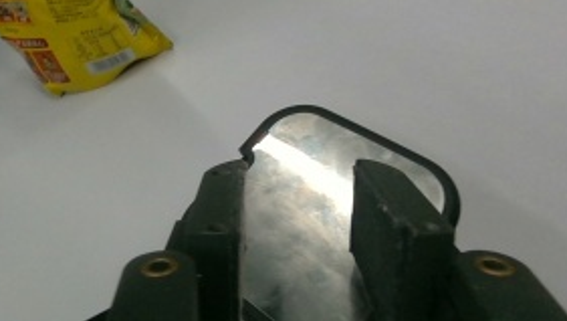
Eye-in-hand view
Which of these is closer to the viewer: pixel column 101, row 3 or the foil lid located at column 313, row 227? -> The foil lid located at column 313, row 227, it seems.
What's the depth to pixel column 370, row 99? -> Pixel column 370, row 99 sits about 26.7 centimeters away.
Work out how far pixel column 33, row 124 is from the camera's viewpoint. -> About 31.2 centimeters from the camera.
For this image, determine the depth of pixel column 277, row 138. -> Roughly 15.9 centimeters from the viewpoint.
